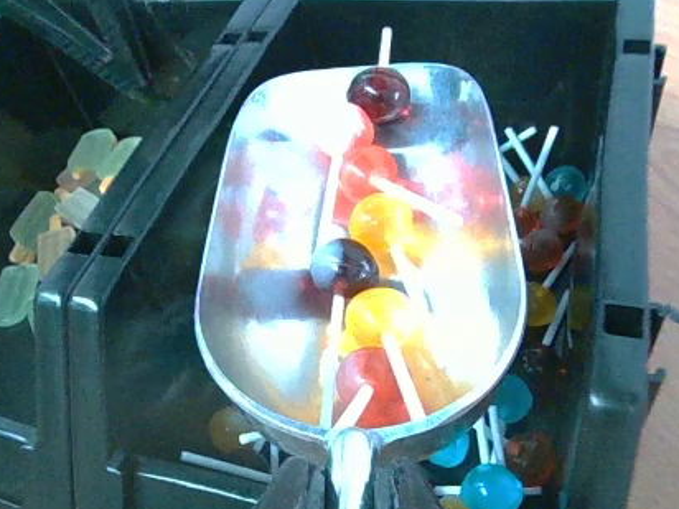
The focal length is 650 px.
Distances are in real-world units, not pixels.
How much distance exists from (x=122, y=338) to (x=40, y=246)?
0.133 m

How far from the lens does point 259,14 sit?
0.218 m

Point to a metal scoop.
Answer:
(280, 205)

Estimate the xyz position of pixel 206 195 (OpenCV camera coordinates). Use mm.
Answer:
(-36, -16, 177)

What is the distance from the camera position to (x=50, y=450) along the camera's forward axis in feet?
0.503

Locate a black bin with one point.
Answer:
(623,369)

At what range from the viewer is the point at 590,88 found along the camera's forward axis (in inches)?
8.43

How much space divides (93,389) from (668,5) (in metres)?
0.320

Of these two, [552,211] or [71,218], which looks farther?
[71,218]

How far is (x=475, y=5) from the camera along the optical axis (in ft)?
0.678

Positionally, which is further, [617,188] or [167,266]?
[167,266]

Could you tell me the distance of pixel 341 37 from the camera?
22.5 cm

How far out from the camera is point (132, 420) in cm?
15.8

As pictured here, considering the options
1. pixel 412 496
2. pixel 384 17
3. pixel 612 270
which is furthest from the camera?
pixel 384 17

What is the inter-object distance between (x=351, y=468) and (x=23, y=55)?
24.1 cm

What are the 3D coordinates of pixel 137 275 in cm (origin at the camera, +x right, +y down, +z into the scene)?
(-4.8, 0.5, 15.4)

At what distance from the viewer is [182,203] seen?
6.64 inches

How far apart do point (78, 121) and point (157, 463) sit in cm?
19.1

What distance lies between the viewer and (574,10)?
0.198m
